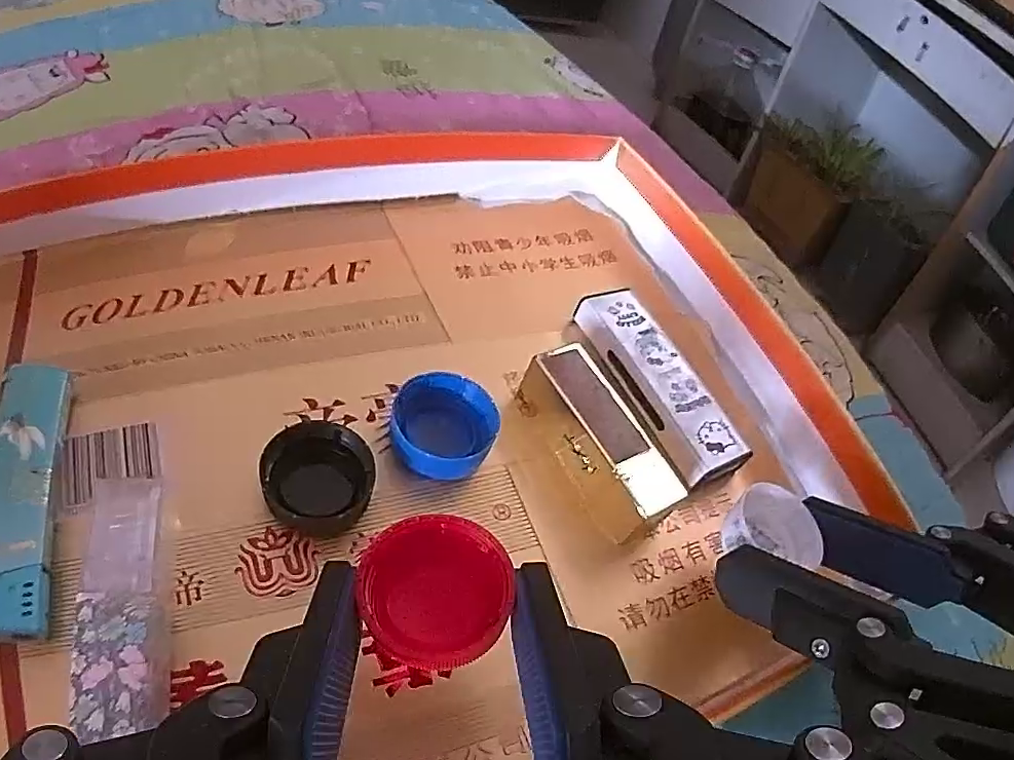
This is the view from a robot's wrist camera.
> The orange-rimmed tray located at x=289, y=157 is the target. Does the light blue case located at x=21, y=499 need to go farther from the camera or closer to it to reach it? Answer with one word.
Farther
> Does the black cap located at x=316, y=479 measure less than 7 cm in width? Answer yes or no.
Yes
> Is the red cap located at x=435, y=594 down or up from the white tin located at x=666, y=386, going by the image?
Down
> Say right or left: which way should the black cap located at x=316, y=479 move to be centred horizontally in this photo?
Right
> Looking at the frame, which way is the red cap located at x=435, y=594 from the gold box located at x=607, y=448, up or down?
Down
